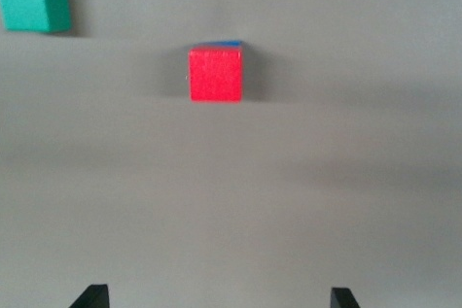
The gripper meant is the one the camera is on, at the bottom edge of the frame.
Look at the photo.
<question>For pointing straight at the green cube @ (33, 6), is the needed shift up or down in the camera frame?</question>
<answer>up</answer>
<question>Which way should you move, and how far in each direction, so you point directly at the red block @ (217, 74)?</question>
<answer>left: 1.7cm, up: 11.9cm</answer>
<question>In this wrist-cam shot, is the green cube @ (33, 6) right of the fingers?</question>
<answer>no</answer>
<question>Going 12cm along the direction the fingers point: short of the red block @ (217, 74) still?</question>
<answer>yes</answer>
